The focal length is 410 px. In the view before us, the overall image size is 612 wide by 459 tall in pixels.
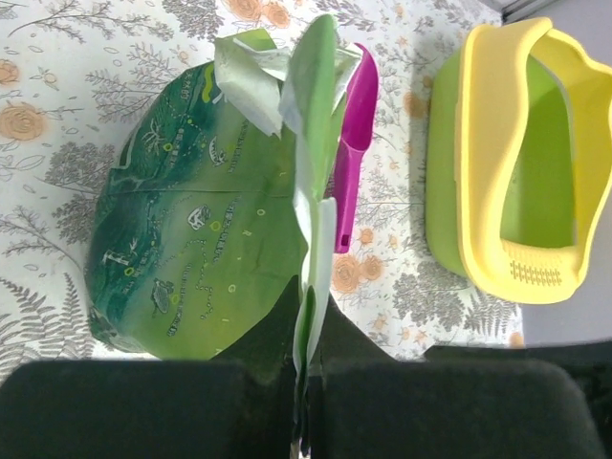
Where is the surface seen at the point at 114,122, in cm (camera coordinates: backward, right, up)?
(-35.3, -16.3, 9.1)

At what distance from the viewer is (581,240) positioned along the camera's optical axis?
58.3 centimetres

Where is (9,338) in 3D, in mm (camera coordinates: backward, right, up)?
(-297, -214, -79)

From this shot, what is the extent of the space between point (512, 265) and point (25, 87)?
52.5 centimetres

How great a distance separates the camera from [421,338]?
53.0 centimetres

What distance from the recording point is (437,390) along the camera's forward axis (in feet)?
0.104

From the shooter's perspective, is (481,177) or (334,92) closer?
(334,92)

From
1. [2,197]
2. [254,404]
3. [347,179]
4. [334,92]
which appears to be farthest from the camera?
[347,179]

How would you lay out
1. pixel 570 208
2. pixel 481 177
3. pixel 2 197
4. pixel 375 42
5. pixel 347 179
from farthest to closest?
pixel 570 208
pixel 375 42
pixel 481 177
pixel 347 179
pixel 2 197

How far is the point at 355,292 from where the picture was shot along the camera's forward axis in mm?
478

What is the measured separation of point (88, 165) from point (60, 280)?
0.094 metres

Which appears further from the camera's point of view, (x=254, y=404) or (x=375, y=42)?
(x=375, y=42)

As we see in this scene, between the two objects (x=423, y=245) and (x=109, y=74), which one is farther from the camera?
(x=423, y=245)

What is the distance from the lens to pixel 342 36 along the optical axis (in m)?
0.511

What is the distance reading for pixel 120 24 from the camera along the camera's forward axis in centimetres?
36.5

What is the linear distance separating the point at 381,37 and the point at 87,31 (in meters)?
0.361

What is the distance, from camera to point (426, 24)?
61.0 centimetres

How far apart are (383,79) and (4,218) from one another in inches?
17.64

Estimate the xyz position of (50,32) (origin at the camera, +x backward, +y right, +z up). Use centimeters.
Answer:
(-33.3, -20.6, 15.8)

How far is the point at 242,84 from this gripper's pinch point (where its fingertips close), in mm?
85

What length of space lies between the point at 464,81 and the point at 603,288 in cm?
41.0

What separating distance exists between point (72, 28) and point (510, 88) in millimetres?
446

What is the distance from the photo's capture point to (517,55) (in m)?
0.467

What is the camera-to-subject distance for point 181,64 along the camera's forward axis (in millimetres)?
391

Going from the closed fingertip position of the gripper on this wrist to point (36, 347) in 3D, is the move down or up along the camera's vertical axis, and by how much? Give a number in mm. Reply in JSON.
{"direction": "down", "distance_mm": 67}

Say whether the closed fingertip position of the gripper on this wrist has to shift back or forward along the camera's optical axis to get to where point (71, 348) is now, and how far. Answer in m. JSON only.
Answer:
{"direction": "forward", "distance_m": 0.168}

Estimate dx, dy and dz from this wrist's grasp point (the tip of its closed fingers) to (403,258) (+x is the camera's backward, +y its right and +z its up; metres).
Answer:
(-0.378, 0.124, -0.017)
